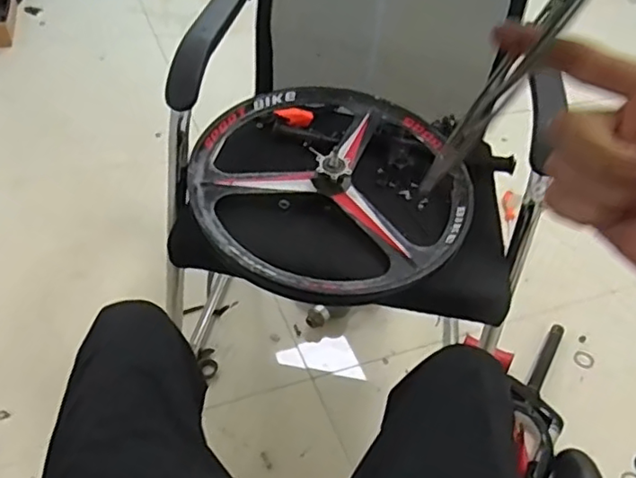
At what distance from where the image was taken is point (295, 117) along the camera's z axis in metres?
1.048

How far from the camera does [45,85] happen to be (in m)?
1.881

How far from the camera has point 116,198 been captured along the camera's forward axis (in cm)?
145.3

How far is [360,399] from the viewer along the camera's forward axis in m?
1.210

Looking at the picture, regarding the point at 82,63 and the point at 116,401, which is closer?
the point at 116,401

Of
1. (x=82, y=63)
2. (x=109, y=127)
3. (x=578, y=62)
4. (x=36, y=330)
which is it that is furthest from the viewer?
(x=82, y=63)

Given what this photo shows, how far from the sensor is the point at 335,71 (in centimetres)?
244.9

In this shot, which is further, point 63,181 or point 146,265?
point 63,181

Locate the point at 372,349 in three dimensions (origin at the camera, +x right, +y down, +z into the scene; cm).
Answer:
(11.6, 23.5, 130.7)

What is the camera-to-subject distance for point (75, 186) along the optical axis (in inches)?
58.83

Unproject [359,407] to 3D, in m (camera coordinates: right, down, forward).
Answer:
(0.082, 0.330, 1.198)

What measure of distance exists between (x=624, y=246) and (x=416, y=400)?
15.59 inches

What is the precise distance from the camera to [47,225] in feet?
4.640

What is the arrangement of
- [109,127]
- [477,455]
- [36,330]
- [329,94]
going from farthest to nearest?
[109,127]
[36,330]
[329,94]
[477,455]

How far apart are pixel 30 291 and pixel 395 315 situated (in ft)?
2.602

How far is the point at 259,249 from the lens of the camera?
89.2cm

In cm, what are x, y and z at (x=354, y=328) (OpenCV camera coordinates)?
(8.0, 19.7, 135.0)

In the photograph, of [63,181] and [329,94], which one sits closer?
[329,94]

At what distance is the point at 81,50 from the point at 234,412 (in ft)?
4.793

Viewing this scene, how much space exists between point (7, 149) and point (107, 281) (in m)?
0.598

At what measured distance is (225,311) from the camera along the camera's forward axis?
51.90 inches

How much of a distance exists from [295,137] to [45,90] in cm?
120.5

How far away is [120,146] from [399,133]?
33.89 inches
